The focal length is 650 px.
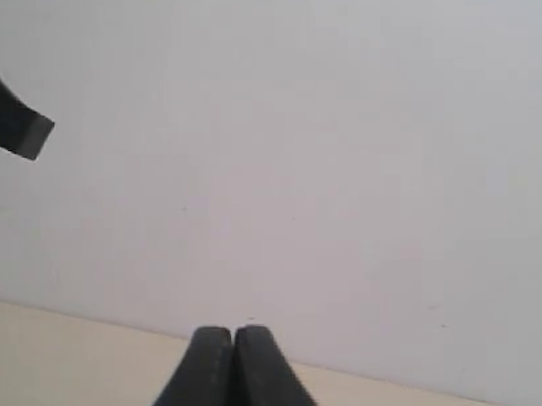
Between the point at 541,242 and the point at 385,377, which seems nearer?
the point at 541,242

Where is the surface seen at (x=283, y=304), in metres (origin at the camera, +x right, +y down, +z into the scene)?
(0.014, 0.115, 0.748)

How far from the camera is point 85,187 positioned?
2.466 ft

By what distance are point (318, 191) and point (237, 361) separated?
60.6 centimetres

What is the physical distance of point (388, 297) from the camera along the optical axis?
0.724 m

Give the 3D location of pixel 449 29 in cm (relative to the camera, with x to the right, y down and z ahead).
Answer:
(16.9, -16.5, 63.5)

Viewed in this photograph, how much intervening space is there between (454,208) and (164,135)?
12.48 inches

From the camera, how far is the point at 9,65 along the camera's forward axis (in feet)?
2.376

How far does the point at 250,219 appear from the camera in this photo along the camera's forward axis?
72.6cm

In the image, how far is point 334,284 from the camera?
0.730 metres

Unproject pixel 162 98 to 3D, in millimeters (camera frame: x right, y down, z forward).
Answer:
(-118, -114, 704)

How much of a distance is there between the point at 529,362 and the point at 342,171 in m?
0.282

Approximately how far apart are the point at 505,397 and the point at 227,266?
1.085ft

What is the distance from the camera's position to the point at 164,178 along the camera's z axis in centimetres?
73.1

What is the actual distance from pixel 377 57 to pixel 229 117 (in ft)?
0.540

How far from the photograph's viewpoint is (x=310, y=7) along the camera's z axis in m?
0.650

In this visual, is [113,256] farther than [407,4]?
Yes

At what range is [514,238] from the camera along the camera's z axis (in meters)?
0.681

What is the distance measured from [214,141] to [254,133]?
0.045 meters

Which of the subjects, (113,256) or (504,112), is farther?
(113,256)

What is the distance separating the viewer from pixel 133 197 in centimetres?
74.4
